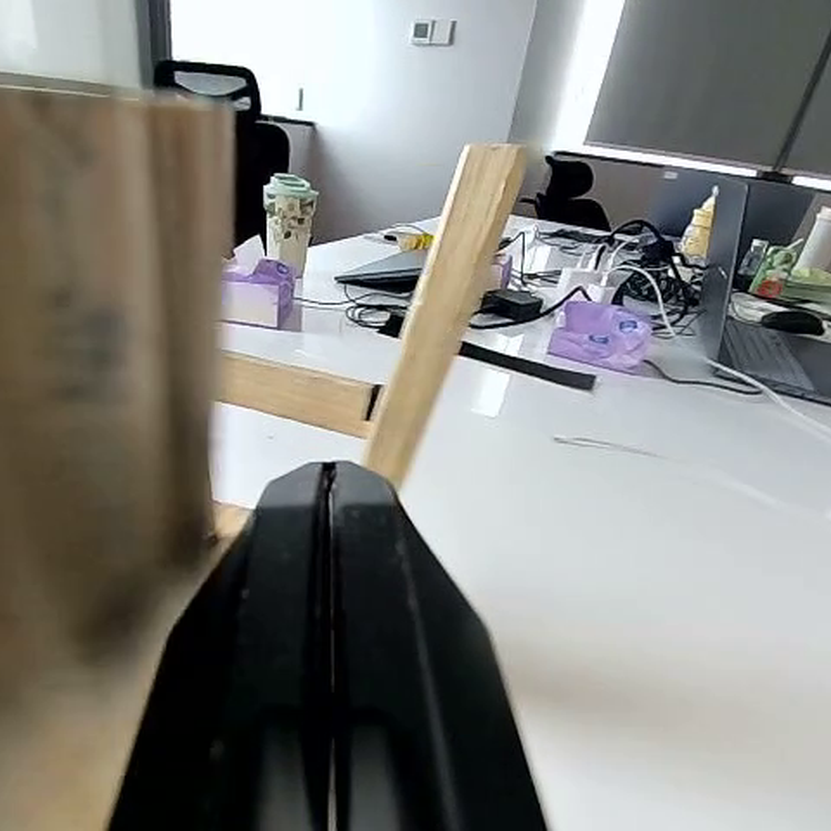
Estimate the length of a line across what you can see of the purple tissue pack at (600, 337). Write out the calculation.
True size ≈ 8.4 cm
Edges: (594, 363), (609, 305)
Apparent size = √((609 − 594)² + (363 − 305)²) = 60 px
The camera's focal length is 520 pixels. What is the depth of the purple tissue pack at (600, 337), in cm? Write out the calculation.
Depth = focal length × true size / apparent size = 520 × 8.4 / 60 = 72.8 cm
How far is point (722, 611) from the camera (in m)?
0.353
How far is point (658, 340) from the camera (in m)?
0.828
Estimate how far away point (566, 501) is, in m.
0.441
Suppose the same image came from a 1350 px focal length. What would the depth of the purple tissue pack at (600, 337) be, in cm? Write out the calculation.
Depth = focal length × true size / apparent size = 1350 × 8.4 / 60 = 189.0 cm
